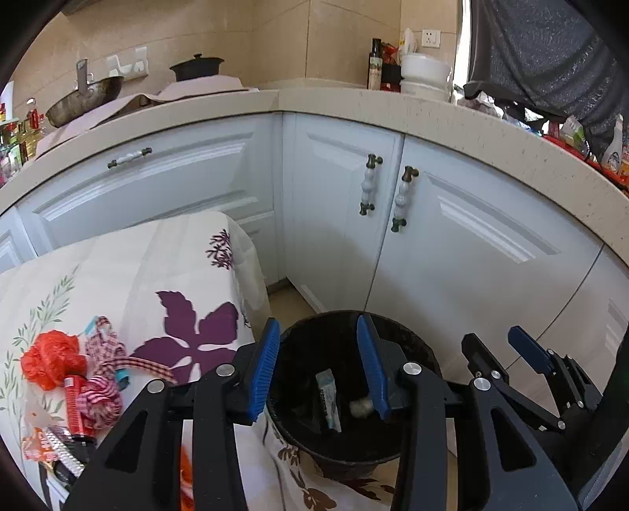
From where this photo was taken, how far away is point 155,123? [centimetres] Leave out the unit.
38.5
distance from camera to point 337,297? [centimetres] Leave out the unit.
69.4
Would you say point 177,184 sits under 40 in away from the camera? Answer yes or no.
Yes
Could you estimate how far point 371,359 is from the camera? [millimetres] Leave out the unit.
90
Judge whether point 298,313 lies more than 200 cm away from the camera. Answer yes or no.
No
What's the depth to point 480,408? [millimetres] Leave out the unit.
53
